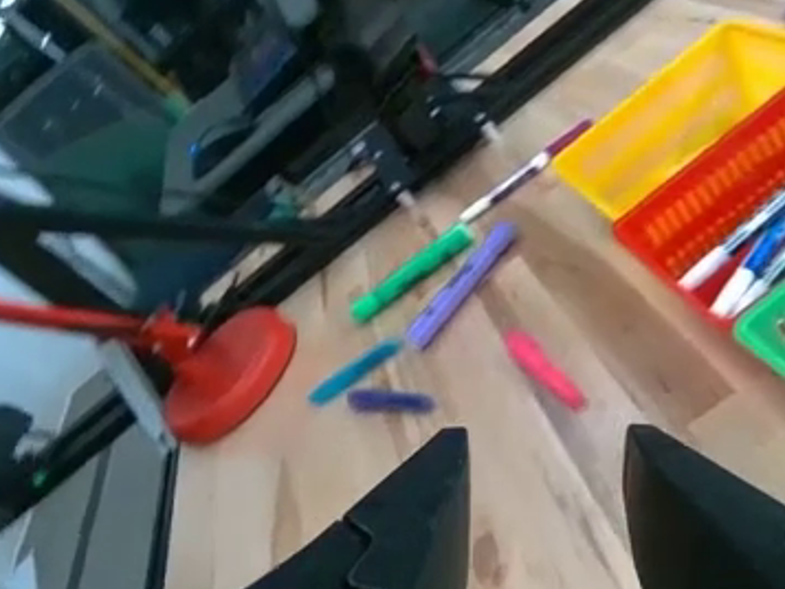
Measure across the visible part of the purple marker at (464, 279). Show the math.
Real size ≈ 12.4 cm
Edges: (411, 344), (512, 222)
Apparent size = √((512 − 411)² + (344 − 222)²) = 158 px
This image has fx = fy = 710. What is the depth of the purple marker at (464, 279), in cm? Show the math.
Distance from the camera = focal length × real size / apparent size = 710 × 12.4 / 158 = 55.7 cm
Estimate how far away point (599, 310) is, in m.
0.444
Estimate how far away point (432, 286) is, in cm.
58.3
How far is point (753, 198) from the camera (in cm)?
40.0
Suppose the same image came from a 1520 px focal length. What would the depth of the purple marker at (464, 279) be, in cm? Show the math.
Distance from the camera = focal length × real size / apparent size = 1520 × 12.4 / 158 = 119.3 cm
